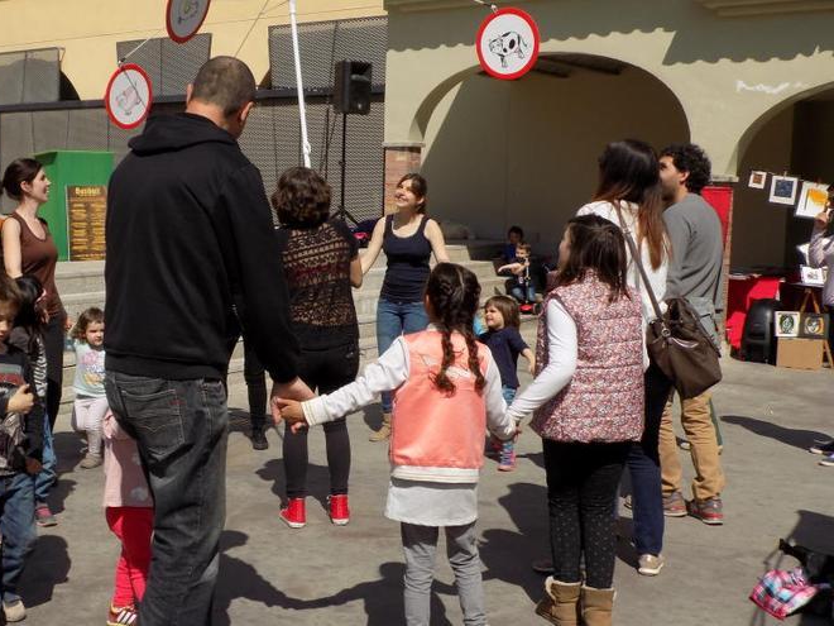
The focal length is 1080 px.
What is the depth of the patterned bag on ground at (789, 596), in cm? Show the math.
Edge pixels: (762, 575), (807, 606)
Real size ~ 23.1 cm
Apparent size = sqrt((807 - 762)**2 + (606 - 575)**2) = 55 px
Distance from the camera = focal length * real size / apparent size = 1080 * 23.1 / 55 = 453.6 cm
